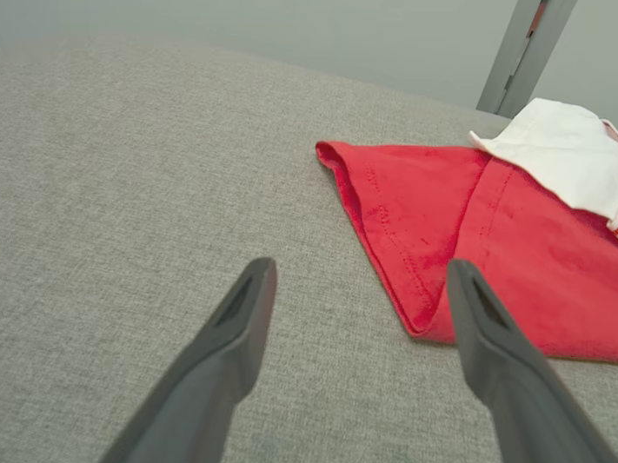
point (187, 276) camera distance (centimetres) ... 19.0
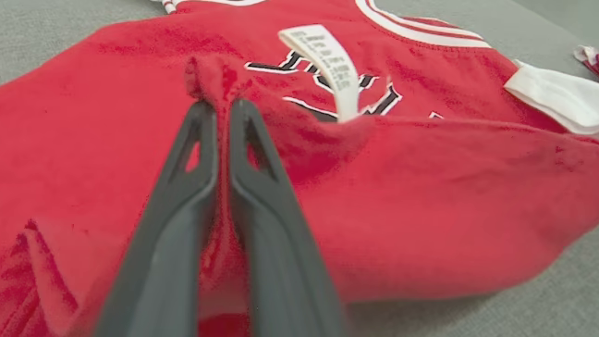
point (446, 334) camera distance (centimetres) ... 20.8
